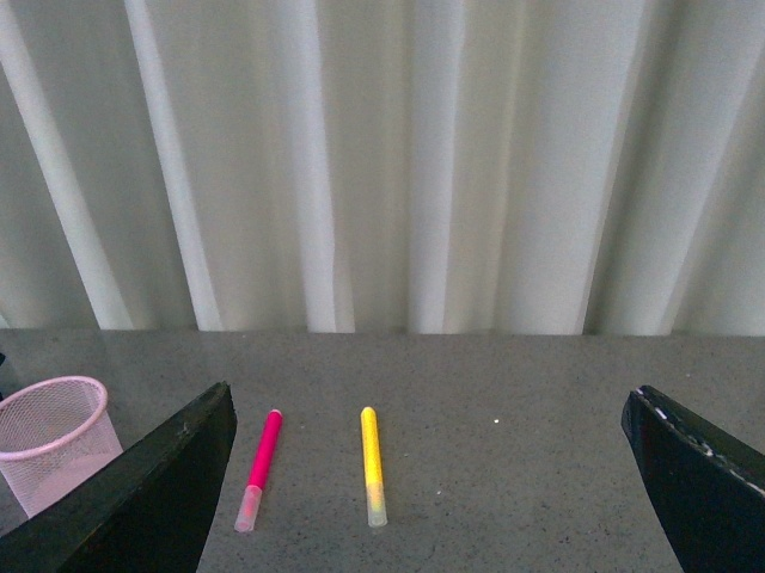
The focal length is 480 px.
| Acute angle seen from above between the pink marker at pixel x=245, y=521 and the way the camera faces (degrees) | 0 |
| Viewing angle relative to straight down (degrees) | 62 |
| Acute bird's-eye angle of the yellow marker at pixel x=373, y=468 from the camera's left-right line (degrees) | 85 |
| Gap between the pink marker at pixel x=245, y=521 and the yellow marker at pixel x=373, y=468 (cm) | 8.4 |
